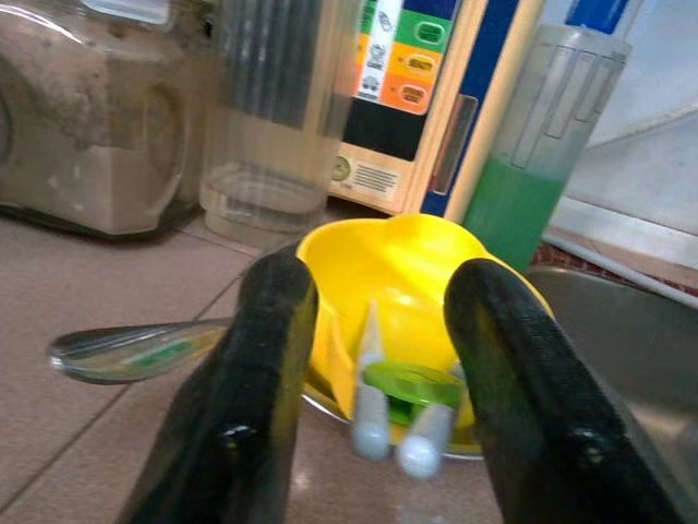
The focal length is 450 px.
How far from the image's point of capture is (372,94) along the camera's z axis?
299mm

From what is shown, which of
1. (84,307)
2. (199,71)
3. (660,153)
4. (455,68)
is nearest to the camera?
(84,307)

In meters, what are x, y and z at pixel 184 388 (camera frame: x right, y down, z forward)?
(-0.025, 0.020, 0.068)

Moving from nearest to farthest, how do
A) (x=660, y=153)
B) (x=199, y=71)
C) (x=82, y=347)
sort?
(x=82, y=347) → (x=199, y=71) → (x=660, y=153)

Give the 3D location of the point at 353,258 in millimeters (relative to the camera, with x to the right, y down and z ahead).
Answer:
(3, -2, 219)

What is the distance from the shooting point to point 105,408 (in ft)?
0.522

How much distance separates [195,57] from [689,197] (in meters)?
0.490

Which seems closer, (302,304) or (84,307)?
(302,304)

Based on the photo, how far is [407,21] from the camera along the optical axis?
276mm

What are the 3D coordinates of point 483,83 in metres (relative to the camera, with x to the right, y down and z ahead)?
(0.088, -0.115, 0.282)

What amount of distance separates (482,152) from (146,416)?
25.6 cm

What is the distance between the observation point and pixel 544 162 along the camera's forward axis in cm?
28.8

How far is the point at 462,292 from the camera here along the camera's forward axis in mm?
96

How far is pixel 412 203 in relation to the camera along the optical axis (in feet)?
1.068

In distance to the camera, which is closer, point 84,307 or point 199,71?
point 84,307

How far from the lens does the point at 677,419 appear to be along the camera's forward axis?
17.80 inches

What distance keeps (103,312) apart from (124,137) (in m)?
0.086

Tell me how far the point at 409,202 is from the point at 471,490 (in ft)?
0.690

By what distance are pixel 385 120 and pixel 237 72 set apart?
10.6 cm

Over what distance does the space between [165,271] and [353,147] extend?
0.513 feet

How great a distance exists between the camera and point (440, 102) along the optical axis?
29.2 cm

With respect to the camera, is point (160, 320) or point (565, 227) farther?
point (565, 227)

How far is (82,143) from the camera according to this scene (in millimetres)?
212
